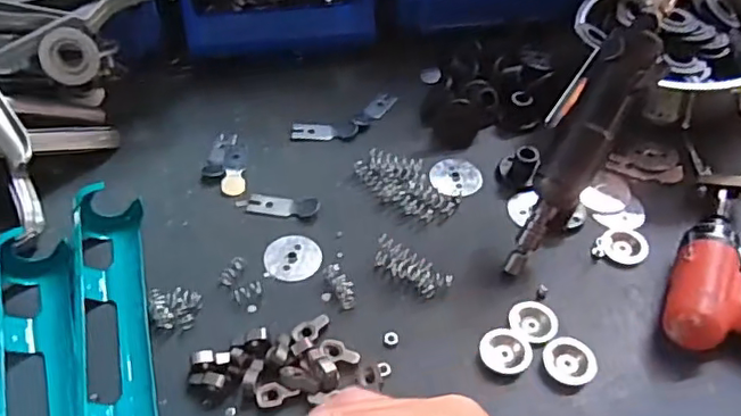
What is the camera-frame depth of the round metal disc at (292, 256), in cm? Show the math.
Edge pixels: (262, 257), (323, 257)
Real span across the line of sight ≈ 5.0 cm
Span in pixels = 323 - 262 = 61 px
Focal length ≈ 640 px
Distance = focal length × real span / span in pixels = 640 × 5.0 / 61 = 52.5 cm
